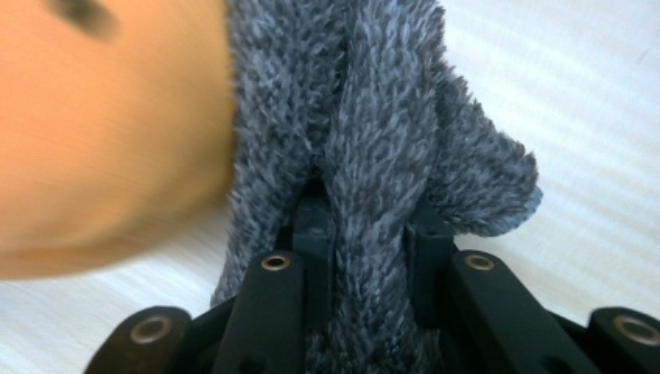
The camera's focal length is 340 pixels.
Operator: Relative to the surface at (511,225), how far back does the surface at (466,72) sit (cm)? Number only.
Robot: 4.9
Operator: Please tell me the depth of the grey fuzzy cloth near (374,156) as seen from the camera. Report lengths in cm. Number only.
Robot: 7.8
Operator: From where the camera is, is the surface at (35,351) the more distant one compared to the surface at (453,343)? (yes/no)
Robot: yes
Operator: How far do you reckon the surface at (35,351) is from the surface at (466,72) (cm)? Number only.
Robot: 20.2
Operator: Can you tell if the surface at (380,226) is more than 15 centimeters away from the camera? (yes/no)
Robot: no
